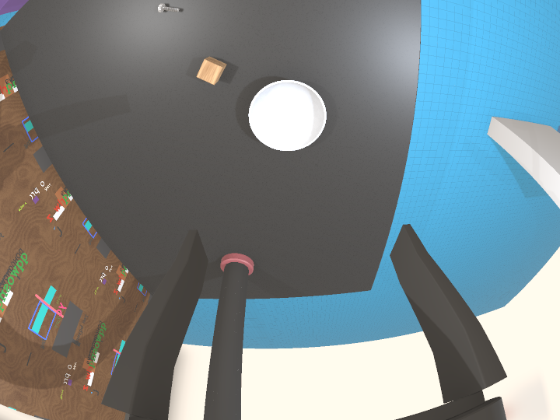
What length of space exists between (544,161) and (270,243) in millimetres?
1493

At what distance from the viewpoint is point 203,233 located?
0.584 metres

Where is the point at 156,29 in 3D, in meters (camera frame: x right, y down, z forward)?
(-0.188, -0.275, 0.279)

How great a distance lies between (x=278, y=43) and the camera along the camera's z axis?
0.306 m

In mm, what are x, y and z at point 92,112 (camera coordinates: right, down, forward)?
(-363, -189, 361)

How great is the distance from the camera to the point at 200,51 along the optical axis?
31.1 centimetres

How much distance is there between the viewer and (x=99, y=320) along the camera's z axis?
0.540m

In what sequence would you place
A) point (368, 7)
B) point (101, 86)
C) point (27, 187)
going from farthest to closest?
point (27, 187) > point (101, 86) > point (368, 7)

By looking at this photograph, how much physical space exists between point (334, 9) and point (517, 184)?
2433mm

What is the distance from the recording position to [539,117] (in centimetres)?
108.1

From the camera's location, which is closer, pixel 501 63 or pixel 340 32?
pixel 340 32

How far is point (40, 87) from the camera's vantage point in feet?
0.988

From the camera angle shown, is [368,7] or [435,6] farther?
[435,6]

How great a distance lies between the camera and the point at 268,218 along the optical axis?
1.793 feet

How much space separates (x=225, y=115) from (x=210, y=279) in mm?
520

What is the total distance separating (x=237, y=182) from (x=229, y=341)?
32.3 centimetres

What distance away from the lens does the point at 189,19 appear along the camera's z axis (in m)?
0.274
